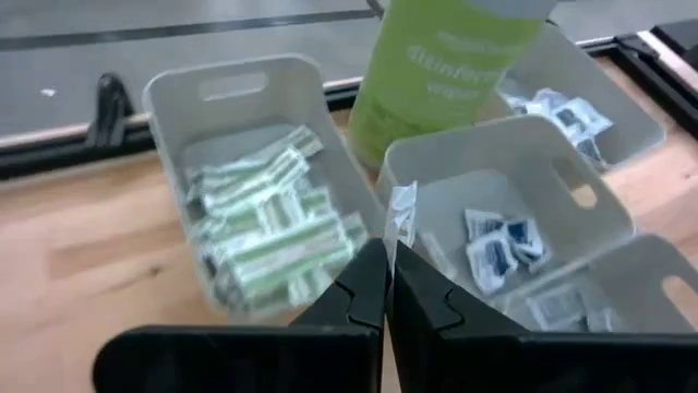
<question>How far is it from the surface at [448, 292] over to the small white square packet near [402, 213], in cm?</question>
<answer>5.4</answer>
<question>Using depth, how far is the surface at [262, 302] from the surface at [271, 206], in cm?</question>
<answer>6.9</answer>
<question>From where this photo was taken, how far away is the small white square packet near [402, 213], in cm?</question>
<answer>12.3</answer>
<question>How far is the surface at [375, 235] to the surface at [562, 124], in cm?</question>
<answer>28.3</answer>
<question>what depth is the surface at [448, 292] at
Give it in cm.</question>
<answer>7.1</answer>
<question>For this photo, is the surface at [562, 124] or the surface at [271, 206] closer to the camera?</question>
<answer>surface at [271, 206]</answer>
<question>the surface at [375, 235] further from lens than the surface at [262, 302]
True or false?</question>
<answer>true</answer>
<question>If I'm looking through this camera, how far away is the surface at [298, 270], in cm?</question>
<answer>24.9</answer>
